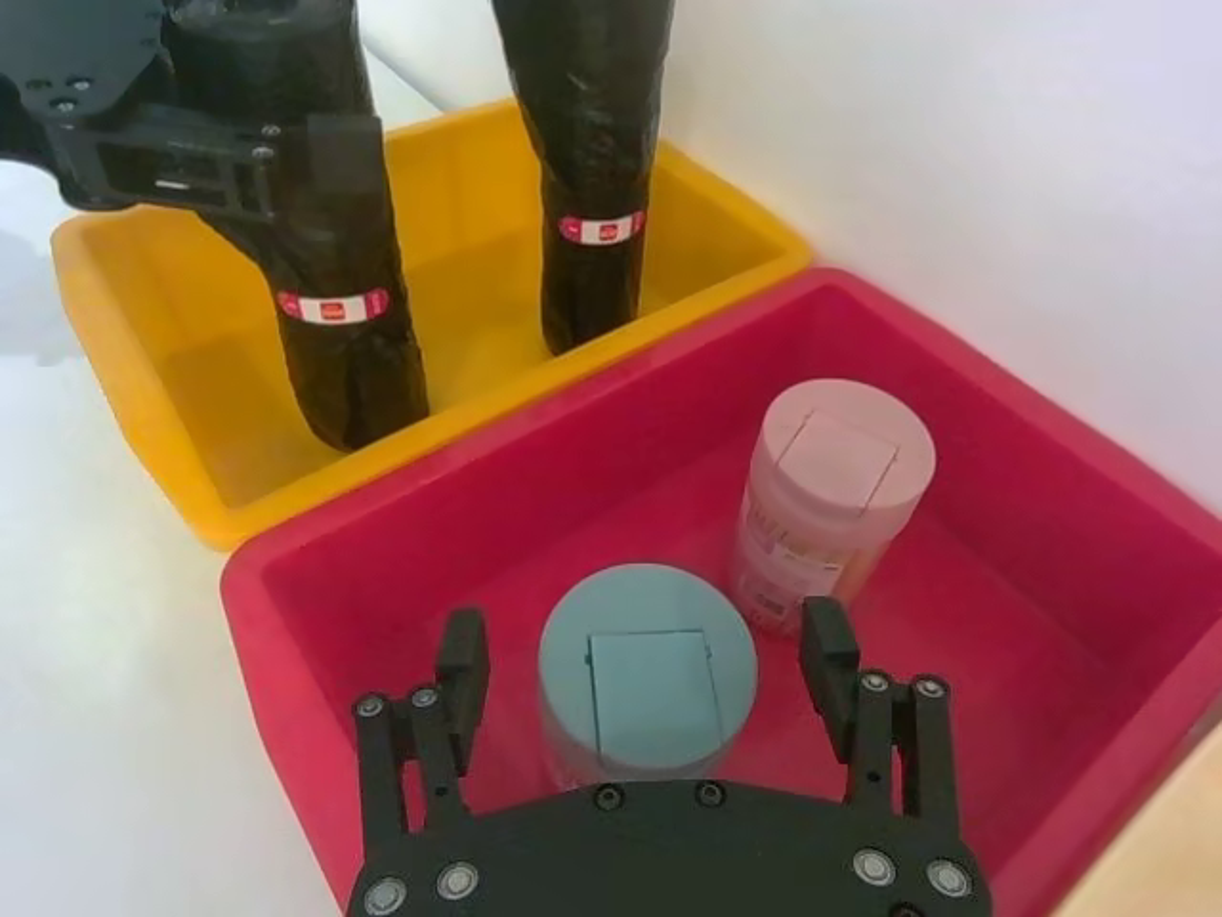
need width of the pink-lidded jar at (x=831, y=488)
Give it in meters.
0.044
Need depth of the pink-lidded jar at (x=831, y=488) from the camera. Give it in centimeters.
20.1
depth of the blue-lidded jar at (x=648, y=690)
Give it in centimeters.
16.0
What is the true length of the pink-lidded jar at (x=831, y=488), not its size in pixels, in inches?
3.4
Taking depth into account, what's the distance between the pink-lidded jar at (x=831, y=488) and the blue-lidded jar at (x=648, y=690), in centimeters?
7.7
